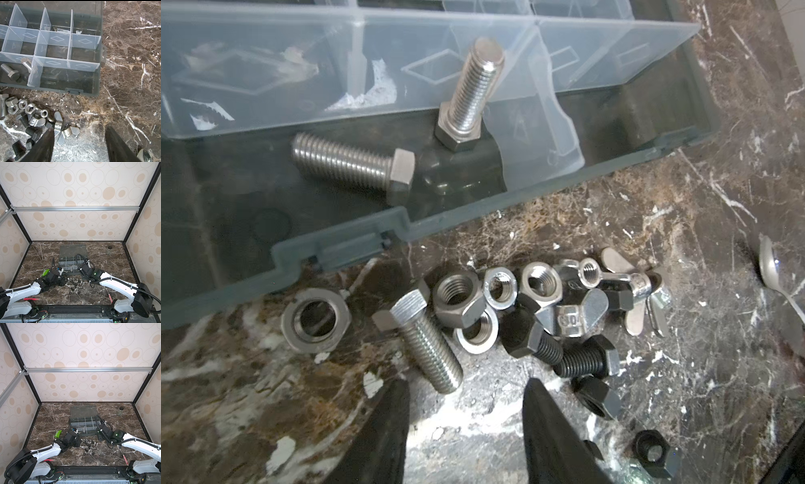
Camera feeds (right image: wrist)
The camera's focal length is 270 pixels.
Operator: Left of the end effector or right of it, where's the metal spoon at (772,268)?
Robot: My answer: right.
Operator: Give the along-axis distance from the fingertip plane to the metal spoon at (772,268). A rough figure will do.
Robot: Around 0.16 metres to go.
